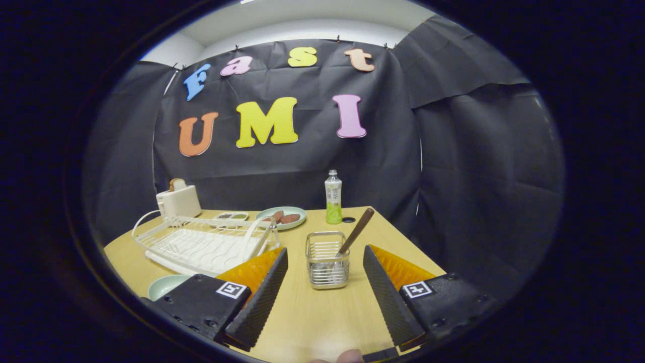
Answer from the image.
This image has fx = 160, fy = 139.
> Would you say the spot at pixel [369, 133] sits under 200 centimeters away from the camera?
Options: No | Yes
Yes
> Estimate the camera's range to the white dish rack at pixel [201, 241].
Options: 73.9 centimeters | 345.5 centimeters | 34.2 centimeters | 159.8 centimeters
34.2 centimeters
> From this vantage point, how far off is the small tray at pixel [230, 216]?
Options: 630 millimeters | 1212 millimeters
630 millimeters
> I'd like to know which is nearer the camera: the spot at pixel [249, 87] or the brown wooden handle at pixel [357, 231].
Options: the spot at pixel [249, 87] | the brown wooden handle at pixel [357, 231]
the brown wooden handle at pixel [357, 231]
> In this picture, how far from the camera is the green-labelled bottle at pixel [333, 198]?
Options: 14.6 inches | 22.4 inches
22.4 inches
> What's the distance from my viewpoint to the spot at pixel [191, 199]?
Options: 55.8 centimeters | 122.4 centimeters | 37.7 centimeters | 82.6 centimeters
55.8 centimeters
